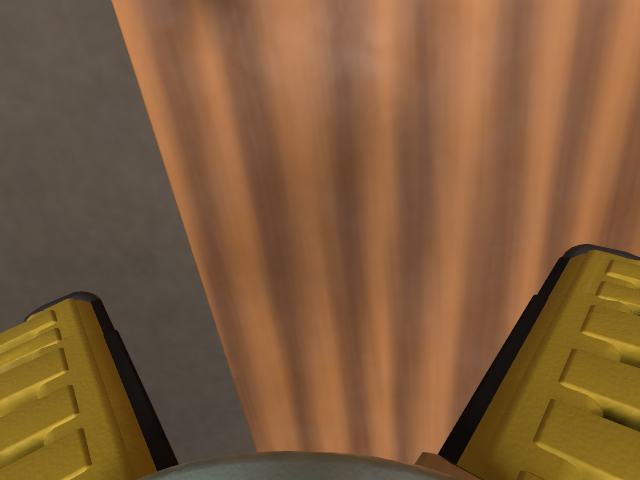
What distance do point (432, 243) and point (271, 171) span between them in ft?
0.397

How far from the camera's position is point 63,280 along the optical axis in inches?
55.00

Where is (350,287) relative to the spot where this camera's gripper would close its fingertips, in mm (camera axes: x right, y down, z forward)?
(21, 15, 208)

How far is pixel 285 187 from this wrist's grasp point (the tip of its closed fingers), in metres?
0.181

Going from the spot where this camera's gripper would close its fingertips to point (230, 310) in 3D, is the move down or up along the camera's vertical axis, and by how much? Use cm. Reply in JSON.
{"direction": "down", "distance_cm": 3.4}

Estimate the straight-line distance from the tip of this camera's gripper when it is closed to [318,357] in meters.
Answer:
0.254

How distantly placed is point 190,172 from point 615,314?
254 millimetres

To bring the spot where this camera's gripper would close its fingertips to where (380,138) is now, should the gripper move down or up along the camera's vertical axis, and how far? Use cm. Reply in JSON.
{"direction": "up", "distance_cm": 8.3}

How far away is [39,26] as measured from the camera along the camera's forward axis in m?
1.042

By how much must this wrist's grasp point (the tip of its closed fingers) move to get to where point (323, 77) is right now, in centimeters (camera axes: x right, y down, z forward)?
(0.0, -11.5, 13.8)

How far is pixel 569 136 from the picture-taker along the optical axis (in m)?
0.266

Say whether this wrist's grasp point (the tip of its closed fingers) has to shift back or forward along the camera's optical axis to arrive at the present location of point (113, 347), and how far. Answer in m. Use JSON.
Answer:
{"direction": "back", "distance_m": 0.023}

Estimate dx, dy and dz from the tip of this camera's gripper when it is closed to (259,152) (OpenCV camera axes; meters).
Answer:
(-0.040, -0.076, 0.160)

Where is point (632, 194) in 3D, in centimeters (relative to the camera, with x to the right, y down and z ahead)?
(20.2, -2.9, 28.3)

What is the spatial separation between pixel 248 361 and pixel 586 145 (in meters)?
0.289

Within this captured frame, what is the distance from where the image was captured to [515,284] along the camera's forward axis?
319mm

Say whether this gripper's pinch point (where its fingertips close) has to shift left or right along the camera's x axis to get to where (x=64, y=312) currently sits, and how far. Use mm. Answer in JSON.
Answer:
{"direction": "left", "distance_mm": 62}

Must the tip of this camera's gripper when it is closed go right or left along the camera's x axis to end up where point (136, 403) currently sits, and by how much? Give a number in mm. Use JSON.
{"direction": "left", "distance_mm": 35}

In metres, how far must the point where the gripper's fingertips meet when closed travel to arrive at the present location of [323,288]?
0.210

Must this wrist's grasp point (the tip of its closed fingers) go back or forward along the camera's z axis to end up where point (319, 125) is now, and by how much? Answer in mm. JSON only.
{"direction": "forward", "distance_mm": 151}
